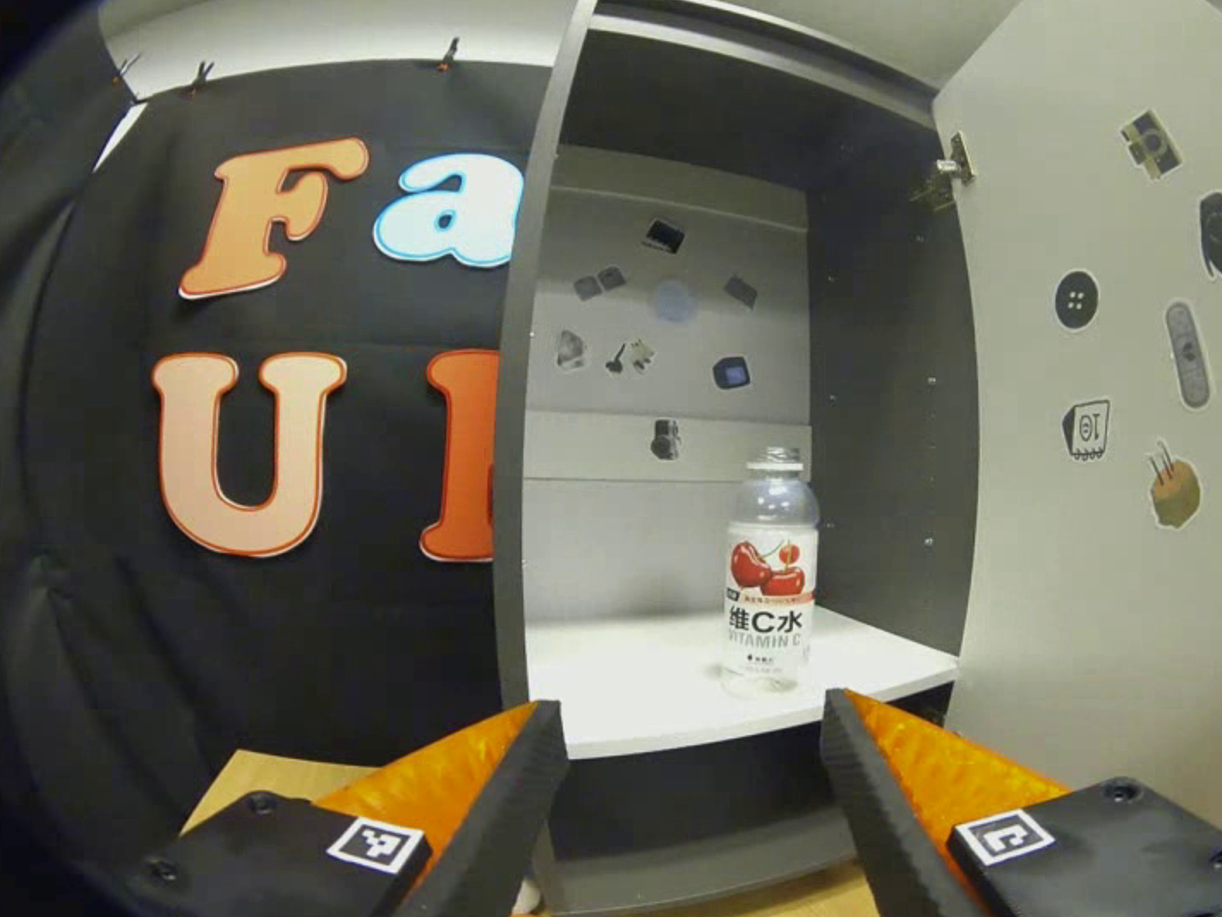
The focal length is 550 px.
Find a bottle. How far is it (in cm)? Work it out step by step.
Position in the image: (776, 505)
Opposite edges: (727, 569), (816, 573)
Size in pixels = √((816 - 727)² + (573 - 569)²) = 89 px
Physical size ≈ 6.0 cm
Depth = focal length · physical size / size in pixels = 550 · 6.0 / 89 = 37.1 cm
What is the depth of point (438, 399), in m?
0.628
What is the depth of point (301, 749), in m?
0.560
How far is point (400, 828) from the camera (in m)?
0.069
